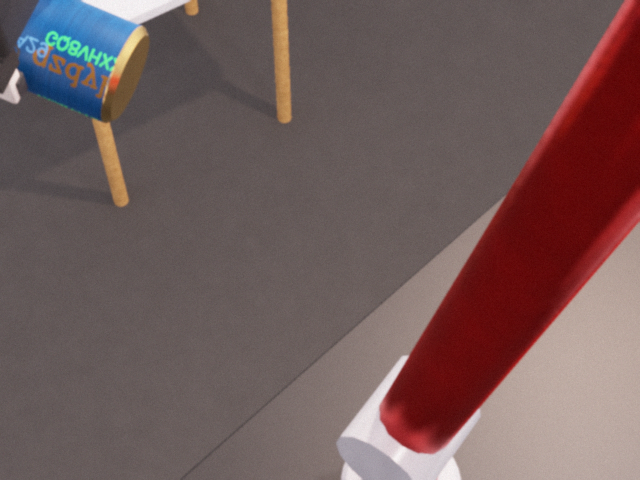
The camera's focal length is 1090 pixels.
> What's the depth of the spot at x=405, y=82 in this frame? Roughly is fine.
Close to 231cm.
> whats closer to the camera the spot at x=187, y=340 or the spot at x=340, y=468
The spot at x=340, y=468, by the look of it.
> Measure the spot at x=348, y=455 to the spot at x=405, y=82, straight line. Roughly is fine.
roughly 163cm
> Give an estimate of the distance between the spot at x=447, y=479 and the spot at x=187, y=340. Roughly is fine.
117cm or so.
